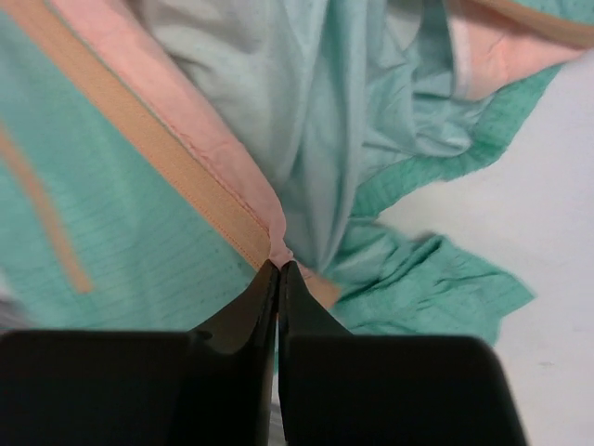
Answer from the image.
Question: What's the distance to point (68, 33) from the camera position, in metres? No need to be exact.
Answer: I'd say 0.17 m.

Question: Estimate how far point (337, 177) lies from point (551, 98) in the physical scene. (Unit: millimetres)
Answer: They're about 142 mm apart.

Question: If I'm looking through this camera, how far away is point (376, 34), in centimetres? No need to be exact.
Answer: Somewhere near 18 cm.

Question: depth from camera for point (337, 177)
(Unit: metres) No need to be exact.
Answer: Maybe 0.20 m.

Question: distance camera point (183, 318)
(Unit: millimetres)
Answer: I'd estimate 233 mm.

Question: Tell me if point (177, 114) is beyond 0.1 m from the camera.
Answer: yes

